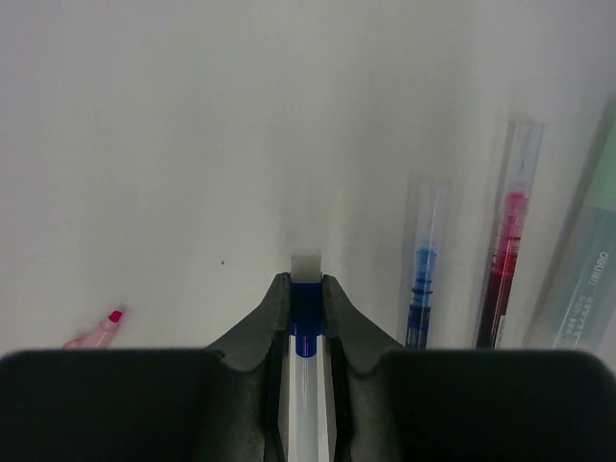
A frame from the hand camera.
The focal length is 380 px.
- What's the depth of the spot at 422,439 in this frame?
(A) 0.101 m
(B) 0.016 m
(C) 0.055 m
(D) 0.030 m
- D
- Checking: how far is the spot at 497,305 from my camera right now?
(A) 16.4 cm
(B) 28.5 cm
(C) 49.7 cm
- A
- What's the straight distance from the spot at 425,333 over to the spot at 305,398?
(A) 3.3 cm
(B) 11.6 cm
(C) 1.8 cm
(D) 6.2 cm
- D
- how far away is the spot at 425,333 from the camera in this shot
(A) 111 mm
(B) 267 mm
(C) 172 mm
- C
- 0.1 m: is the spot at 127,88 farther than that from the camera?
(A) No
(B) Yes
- B
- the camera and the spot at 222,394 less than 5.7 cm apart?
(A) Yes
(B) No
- A
